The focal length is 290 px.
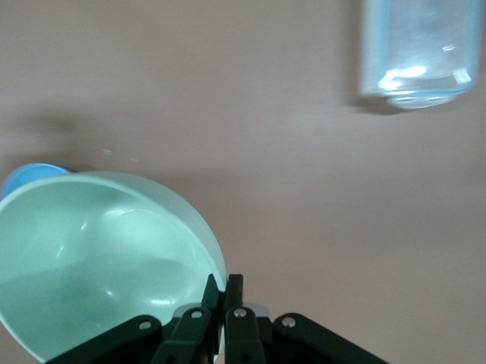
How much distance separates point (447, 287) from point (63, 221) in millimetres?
601

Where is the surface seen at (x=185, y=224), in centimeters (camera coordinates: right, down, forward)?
(-2.8, 2.0, 13.8)

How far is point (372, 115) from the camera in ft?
1.560

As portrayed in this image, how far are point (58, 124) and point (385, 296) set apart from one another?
0.636 meters

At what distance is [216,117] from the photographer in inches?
18.87

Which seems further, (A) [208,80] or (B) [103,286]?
(A) [208,80]

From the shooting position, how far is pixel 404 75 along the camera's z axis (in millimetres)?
400

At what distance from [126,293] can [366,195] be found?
0.414 m

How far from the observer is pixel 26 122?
48.3cm

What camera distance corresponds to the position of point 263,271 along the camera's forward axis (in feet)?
1.694

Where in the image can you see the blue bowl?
(31, 177)

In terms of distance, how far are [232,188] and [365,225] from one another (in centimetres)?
23.7

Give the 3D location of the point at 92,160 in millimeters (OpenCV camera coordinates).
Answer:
(-257, -38, 492)

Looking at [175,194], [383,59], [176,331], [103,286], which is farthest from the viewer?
[383,59]

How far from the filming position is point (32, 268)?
16.6 cm

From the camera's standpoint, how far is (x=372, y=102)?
1.551ft

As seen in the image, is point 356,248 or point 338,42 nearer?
point 338,42

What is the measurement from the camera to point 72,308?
0.180m
